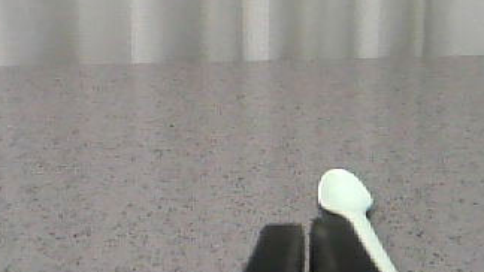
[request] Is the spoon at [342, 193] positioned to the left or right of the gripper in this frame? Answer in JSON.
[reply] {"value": "right"}
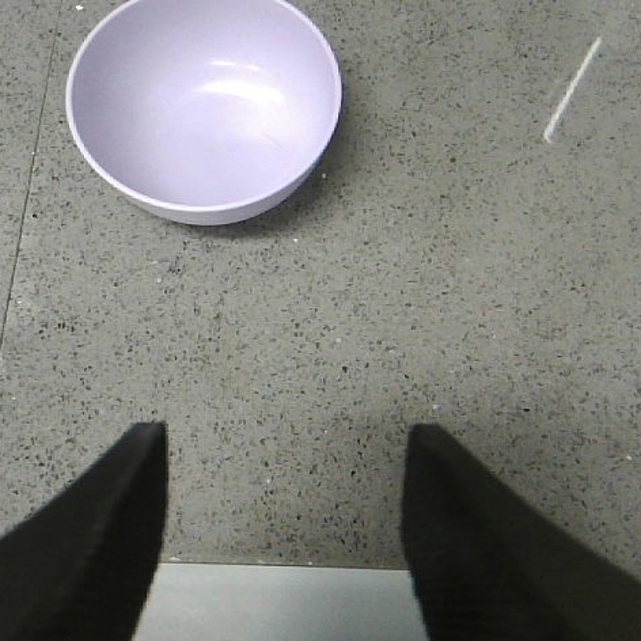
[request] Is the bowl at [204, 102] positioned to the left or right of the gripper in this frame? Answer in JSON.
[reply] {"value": "left"}
